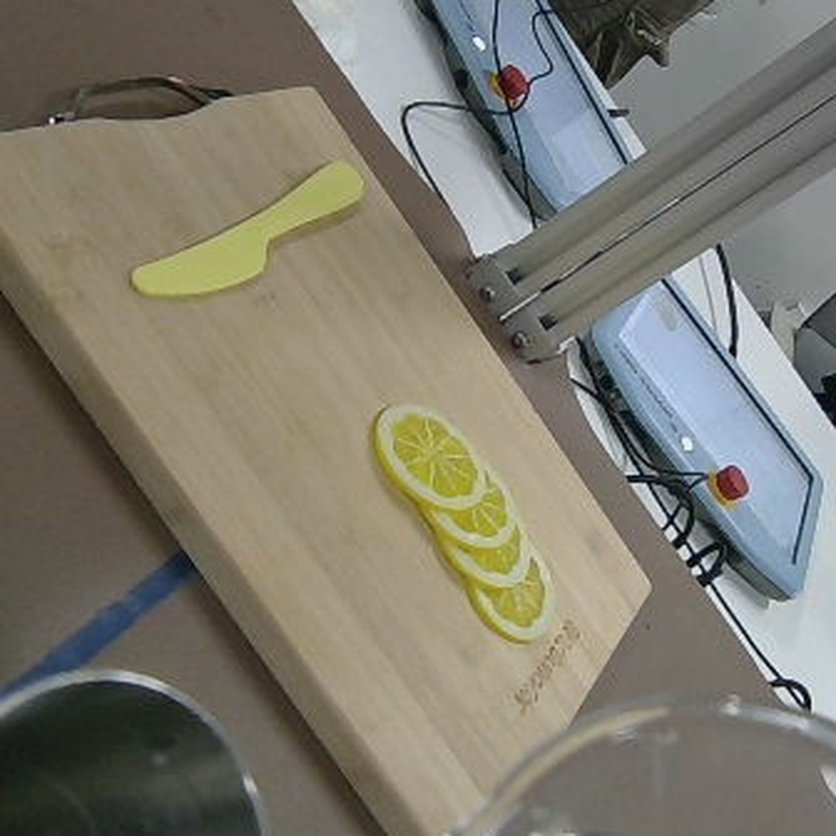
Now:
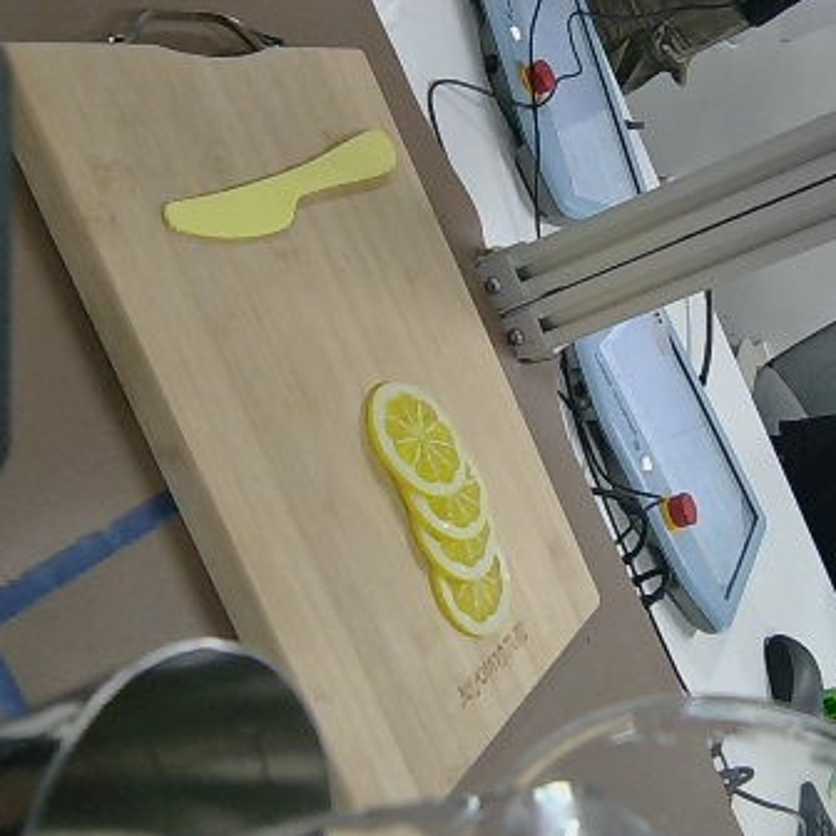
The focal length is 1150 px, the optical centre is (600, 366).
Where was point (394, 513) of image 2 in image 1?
[418, 534]
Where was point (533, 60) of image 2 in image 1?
[502, 67]
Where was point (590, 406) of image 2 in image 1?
[620, 397]
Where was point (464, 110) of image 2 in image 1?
[440, 129]
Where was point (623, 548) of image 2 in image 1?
[675, 530]
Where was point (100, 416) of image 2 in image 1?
[102, 489]
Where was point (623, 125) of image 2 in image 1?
[606, 114]
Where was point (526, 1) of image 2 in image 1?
[483, 9]
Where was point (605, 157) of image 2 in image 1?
[593, 149]
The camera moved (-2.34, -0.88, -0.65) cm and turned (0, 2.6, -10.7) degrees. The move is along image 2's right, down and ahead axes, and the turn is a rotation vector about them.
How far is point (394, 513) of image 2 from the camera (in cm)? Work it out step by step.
In image 1: (418, 534)
Lens distortion: small
Without the rotation = (418, 534) rotated by (0, -2.6, 10.7) degrees = (336, 494)
Disparity in x = 336 − 394 = -58 px
Pixels from centre = 336 − 600 = -264 px
Depth = (focal length × move right − pixels from centre × move ahead) ÷ disparity = (1150 × (-2.34) − (-264) × (-0.65)) ÷ (-58) = (-2691 − 171.6) ÷ (-58) = -2862.6 ÷ (-58) = 49.4 cm
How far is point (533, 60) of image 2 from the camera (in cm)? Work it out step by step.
In image 1: (502, 67)
Lens distortion: small
Without the rotation = (502, 67) rotated by (0, -2.6, 10.7) degrees = (507, 48)
Disparity in x = 507 − 533 = -26 px
Pixels from centre = 507 − 600 = -93 px
Depth = (focal length × move right − pixels from centre × move ahead) ÷ disparity = (1150 × (-2.34) − (-93) × (-0.65)) ÷ (-26) = (-2691 − 60.45) ÷ (-26) = -2751.45 ÷ (-26) = 105.8 cm
